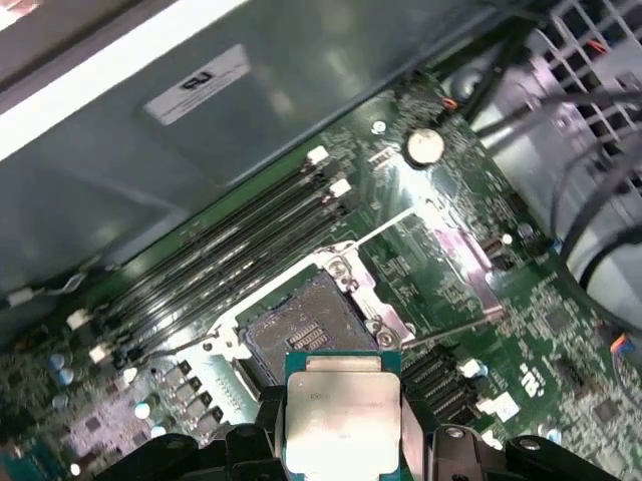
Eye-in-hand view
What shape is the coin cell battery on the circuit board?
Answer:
The battery is round.
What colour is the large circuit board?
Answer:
Green
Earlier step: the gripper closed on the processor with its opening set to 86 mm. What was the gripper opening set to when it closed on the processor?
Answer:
86 mm
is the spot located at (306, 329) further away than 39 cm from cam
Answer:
Nope.
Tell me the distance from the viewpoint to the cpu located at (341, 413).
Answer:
14.9 cm.
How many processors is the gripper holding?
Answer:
One
